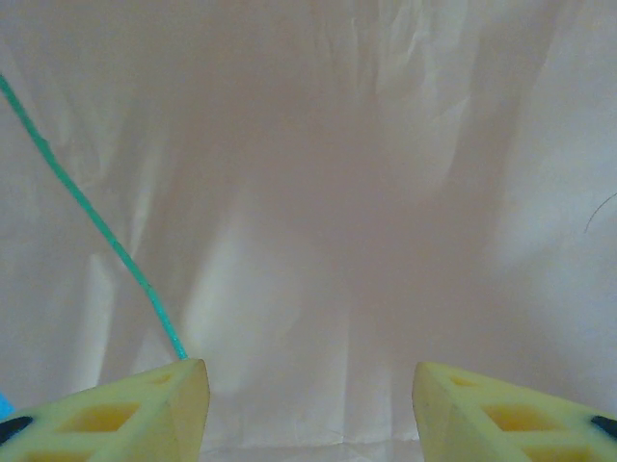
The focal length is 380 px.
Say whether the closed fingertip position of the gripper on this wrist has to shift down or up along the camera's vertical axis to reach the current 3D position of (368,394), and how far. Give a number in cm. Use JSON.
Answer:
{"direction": "down", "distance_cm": 5.6}

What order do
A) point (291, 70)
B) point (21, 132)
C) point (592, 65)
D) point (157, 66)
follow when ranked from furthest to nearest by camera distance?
point (21, 132) > point (157, 66) > point (291, 70) > point (592, 65)

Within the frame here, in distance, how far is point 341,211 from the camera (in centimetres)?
20.0

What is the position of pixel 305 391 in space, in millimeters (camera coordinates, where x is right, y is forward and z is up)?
(-2, 228, -95)

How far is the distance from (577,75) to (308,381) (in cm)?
20.4

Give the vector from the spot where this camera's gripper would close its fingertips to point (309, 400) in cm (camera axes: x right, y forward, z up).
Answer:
(0.0, 13.5, -6.5)

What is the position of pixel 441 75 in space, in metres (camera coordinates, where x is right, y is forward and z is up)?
(0.061, 0.173, 0.073)

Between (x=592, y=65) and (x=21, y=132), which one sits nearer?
(x=592, y=65)

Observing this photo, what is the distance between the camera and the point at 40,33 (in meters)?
0.233

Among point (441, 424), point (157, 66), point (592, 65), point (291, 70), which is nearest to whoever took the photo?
point (441, 424)

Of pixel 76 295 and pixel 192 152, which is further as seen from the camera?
pixel 76 295

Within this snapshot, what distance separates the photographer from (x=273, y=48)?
19.3 centimetres

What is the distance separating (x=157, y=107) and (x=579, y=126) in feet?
0.703

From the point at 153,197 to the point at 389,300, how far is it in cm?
15.3

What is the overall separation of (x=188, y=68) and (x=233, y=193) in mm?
73

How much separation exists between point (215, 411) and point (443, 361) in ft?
0.501

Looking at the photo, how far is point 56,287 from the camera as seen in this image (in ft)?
0.897

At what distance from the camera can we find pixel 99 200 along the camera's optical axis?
0.806 ft

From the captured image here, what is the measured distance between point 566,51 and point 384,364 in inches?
6.73

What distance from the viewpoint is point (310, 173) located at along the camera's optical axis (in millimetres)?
200

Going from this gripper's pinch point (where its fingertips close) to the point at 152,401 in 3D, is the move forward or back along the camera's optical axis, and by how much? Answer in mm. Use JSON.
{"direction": "back", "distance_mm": 24}

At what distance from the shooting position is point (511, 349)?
18.8 cm

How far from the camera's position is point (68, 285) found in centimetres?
26.9

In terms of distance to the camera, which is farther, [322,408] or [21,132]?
[21,132]

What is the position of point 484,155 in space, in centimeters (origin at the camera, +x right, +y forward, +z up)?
(8.1, 17.4, 3.6)

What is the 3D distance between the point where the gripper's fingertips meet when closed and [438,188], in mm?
124

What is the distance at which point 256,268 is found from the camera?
0.221 metres
